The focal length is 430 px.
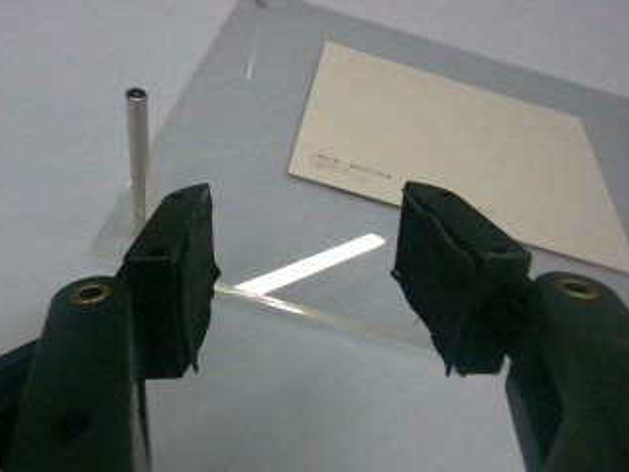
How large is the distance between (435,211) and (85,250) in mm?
131

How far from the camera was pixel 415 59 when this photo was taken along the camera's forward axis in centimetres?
31.4

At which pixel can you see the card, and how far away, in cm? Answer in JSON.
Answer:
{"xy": [453, 148], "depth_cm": 25.7}

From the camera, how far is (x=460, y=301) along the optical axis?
0.083 metres

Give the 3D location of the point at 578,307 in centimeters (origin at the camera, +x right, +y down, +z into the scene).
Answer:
(4.2, 1.1, 7.1)

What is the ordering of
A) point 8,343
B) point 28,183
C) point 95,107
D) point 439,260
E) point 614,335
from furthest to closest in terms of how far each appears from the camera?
1. point 95,107
2. point 28,183
3. point 8,343
4. point 439,260
5. point 614,335

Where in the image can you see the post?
(138, 156)

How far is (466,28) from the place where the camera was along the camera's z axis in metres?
0.370

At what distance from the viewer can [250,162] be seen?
209 millimetres

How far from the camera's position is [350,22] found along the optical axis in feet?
1.069

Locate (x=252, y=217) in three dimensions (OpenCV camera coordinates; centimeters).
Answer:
(-2.8, -0.8, 18.8)

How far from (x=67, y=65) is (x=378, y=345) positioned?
0.696 ft

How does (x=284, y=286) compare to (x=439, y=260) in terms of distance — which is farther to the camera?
(x=284, y=286)

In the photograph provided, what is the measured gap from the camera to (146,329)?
0.254 feet

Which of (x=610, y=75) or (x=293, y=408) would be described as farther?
(x=610, y=75)

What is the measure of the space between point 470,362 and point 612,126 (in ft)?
1.038

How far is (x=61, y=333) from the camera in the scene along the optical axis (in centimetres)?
6.1

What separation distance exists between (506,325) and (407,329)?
95 mm

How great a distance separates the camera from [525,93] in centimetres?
32.3
